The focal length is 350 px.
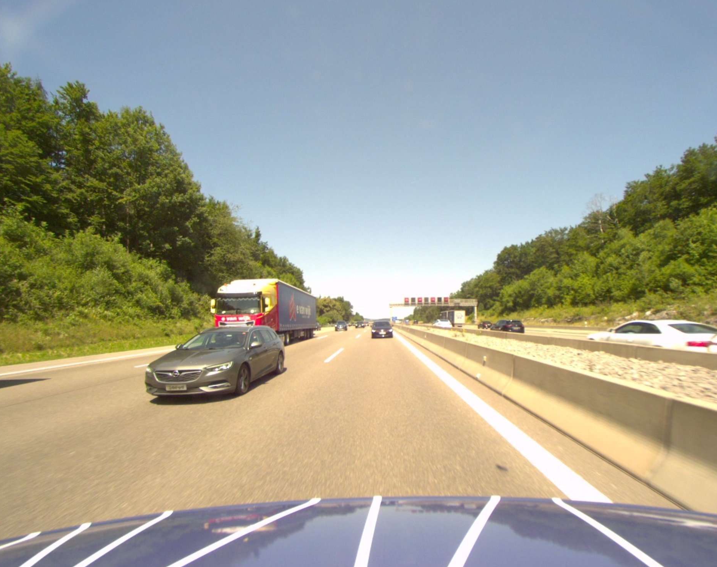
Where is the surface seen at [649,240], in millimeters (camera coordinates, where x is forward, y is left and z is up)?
(46728, -40154, 5703)

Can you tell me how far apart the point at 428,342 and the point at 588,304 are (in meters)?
49.2

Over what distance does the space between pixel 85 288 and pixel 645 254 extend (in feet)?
194

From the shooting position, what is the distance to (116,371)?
13.3 m

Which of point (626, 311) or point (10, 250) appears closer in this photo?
point (10, 250)

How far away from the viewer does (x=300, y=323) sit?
26296 mm

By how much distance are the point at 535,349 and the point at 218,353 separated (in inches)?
357

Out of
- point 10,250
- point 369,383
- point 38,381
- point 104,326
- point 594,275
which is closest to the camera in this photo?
point 369,383

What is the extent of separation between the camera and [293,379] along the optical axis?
32.7ft

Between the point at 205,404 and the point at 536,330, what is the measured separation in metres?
24.3

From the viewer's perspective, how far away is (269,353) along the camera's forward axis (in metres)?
9.37

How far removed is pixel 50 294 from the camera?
2487cm

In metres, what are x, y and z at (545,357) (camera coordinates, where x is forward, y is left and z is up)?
(8.07, -4.56, -1.82)

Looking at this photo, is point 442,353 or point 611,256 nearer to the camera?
point 442,353

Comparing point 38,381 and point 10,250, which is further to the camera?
point 10,250

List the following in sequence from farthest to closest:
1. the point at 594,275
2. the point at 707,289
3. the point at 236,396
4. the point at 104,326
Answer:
1. the point at 594,275
2. the point at 707,289
3. the point at 104,326
4. the point at 236,396

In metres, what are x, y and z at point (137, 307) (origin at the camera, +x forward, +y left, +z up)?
(32.91, 19.95, -2.43)

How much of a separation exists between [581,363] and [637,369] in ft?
3.17

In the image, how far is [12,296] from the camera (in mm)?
22836

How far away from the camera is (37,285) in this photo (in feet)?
80.4

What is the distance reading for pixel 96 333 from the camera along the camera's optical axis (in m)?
25.3

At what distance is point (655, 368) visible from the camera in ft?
19.0

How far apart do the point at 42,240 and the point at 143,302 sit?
8250 millimetres
